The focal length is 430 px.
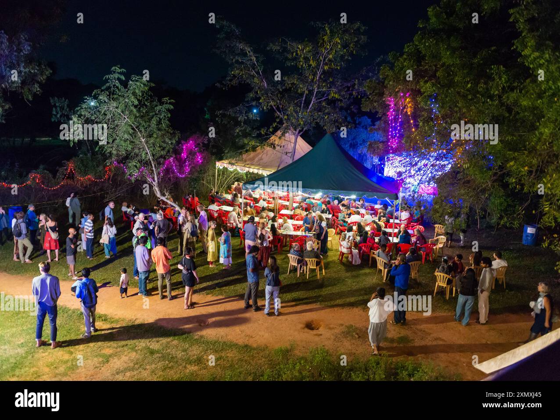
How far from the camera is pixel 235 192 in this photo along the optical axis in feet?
52.7

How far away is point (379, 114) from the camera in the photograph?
15.3 meters

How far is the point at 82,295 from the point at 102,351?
3.26ft

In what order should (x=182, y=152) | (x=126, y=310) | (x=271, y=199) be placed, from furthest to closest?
(x=182, y=152) > (x=271, y=199) > (x=126, y=310)

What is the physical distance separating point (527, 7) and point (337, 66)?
9960 millimetres

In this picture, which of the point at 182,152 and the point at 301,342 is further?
the point at 182,152

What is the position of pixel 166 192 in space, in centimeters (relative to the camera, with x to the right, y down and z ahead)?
(-453, -70, 1690)

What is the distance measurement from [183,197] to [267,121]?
14727mm

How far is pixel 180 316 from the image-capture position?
8281 mm

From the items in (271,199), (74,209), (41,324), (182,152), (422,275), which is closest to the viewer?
(41,324)

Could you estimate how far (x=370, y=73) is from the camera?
17.3 meters

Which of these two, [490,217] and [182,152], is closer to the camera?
[490,217]

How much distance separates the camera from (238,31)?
54.5 ft

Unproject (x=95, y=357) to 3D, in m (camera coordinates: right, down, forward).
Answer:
(-2.94, 2.34, 6.77)

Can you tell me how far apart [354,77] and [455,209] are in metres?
9.18

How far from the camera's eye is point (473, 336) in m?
7.53

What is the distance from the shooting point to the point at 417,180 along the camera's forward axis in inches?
485

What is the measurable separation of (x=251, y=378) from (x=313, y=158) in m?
7.91

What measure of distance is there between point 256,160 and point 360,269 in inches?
380

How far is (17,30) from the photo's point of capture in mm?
14821

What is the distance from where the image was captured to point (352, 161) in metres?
12.9

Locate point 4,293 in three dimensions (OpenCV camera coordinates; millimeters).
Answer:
(-6181, 1877, 9506)

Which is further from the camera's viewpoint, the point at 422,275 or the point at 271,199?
the point at 271,199
